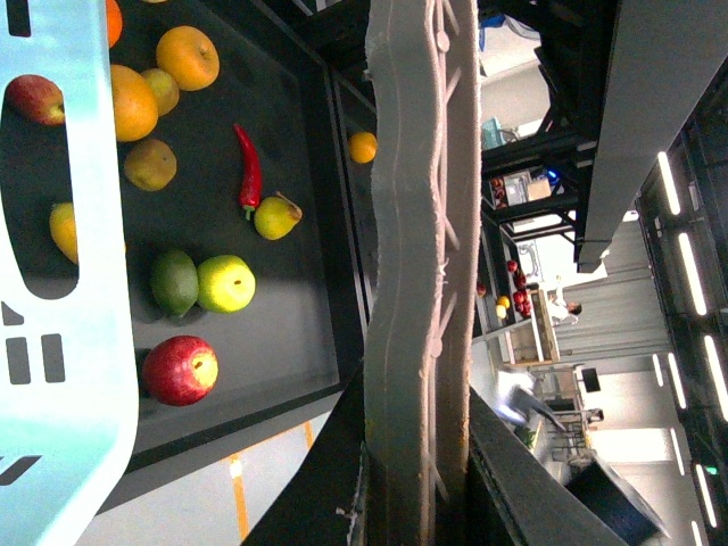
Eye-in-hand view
<question>To separate the smaller yellow oval fruit @ (61, 222) from the lemon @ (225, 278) by inserting the gripper between them, on which side of the smaller yellow oval fruit @ (61, 222) does it enter in the image, right or left?
1) left
2) right</question>
<answer>2) right</answer>
<question>If some code reports x(the lemon) < x(the smaller yellow oval fruit @ (61, 222)) for this photo, which way across the image, left or right, does its x-axis run?
1) right
2) left</question>
<answer>2) left</answer>
